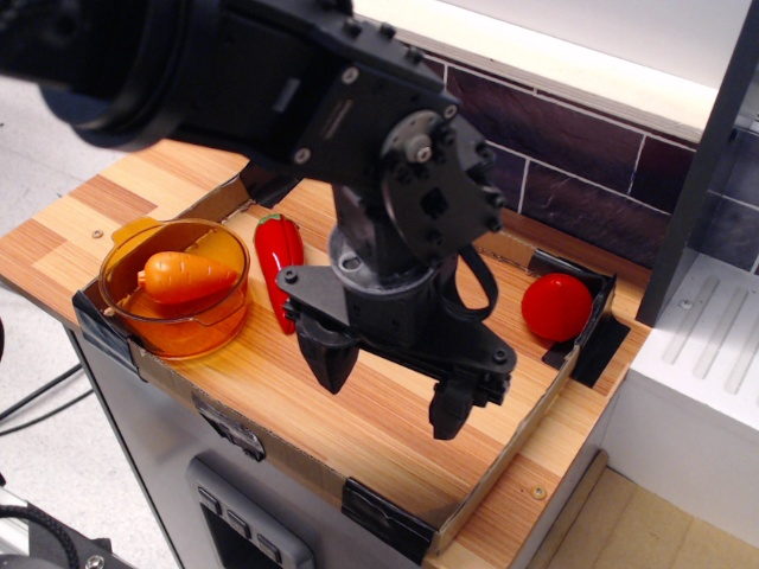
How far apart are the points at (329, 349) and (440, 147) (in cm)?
14.2
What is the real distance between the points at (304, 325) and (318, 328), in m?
0.006
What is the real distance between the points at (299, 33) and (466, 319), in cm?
15.6
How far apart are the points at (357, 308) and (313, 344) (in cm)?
4.3
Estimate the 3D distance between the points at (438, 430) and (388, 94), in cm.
18.7
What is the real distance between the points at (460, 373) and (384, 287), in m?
0.065
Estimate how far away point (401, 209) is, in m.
0.196
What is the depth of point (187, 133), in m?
0.150
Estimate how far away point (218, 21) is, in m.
0.121
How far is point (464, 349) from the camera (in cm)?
27.3
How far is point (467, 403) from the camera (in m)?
0.281
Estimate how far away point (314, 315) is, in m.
0.301
